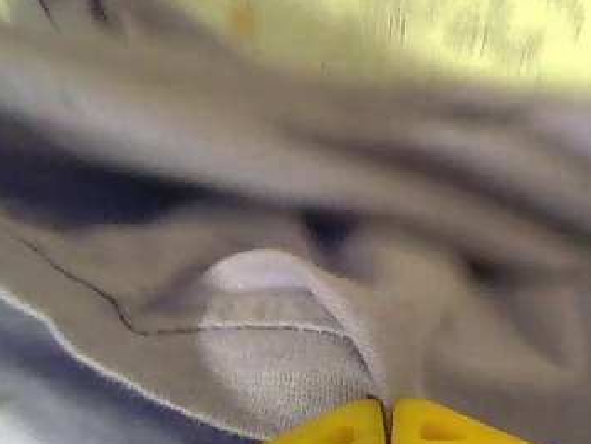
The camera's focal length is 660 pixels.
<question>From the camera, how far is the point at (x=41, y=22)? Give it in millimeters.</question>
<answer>338 mm.</answer>
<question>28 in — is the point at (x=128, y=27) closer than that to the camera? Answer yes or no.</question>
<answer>Yes.</answer>
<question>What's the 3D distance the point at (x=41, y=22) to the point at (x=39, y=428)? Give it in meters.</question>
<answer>0.259 m.</answer>
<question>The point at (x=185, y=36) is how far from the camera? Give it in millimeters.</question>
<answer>326 mm.</answer>
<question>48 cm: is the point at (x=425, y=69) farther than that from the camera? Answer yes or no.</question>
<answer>No.</answer>
